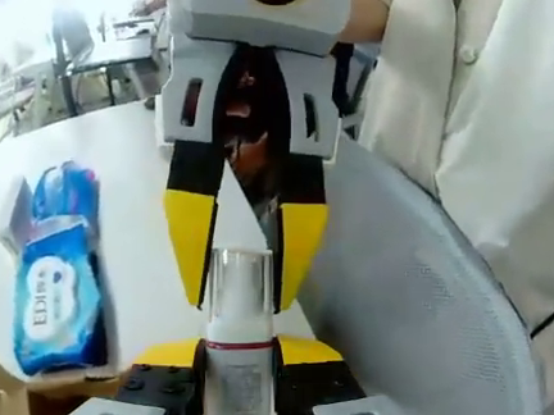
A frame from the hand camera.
camera to the spot at 317,64 longer than camera to the spot at 136,182? Write 1 for yes and 0 for no. 0
depth check: the spot at 69,141 vs the spot at 26,115, which is farther spot at 26,115
What's the depth of the spot at 414,392 in this frame (cm)? Just the number. 20.7
Tell me the distance from the viewpoint to the spot at 32,96. Report lengths in cm. Just the number. 154.2
